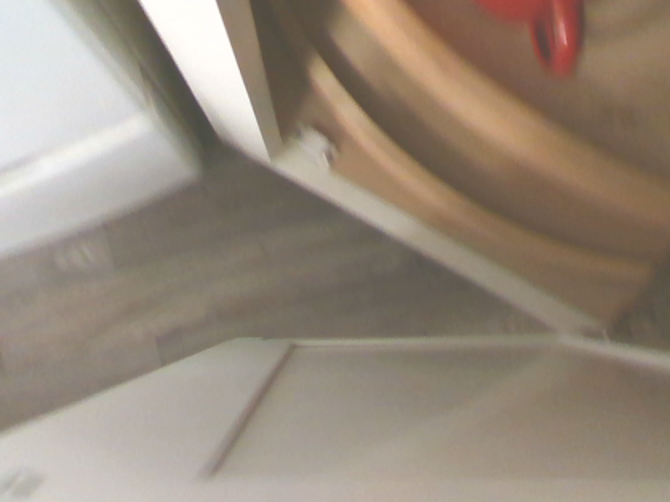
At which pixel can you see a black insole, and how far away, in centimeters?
I don't see any black insole in this image.
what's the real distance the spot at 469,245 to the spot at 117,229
roughly 34.0 cm
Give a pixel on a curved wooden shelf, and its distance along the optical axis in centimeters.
491,109, 47.5 cm
